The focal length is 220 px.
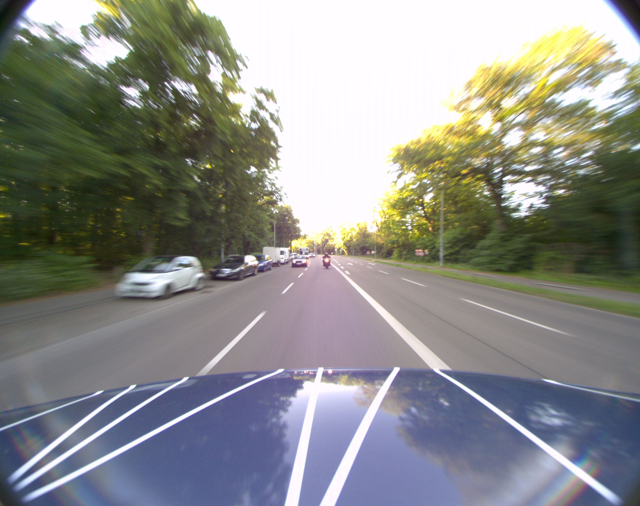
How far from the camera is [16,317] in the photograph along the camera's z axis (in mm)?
5962

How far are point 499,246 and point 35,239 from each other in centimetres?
3229

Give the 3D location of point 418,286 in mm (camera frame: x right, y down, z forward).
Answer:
(4722, 1532, 10958)

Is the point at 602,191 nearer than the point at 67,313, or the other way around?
the point at 67,313

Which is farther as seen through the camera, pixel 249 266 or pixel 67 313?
pixel 249 266

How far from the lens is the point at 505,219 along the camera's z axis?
15.8 metres

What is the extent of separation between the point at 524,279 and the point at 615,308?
728cm

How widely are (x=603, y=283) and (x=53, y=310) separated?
21.3 meters

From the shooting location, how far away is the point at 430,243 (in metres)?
26.3

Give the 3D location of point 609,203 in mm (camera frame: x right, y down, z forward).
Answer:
(11145, -2006, 8680)

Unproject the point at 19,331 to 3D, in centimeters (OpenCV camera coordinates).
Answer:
(-682, 171, 508)

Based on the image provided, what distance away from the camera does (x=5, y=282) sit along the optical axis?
24.2 ft

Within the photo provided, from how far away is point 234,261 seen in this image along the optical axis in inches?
584

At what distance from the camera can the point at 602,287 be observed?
9974mm

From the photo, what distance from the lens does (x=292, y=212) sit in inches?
2442

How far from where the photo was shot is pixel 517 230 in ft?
51.1

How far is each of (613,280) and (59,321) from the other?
20352 millimetres

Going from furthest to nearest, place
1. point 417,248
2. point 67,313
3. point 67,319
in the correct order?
point 417,248, point 67,313, point 67,319

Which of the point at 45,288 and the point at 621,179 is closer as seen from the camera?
the point at 45,288

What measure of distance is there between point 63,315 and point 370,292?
985 cm

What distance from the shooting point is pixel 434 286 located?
11.2 m

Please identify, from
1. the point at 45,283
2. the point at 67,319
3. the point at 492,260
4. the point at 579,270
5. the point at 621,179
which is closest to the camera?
the point at 67,319

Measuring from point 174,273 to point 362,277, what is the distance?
10556 mm
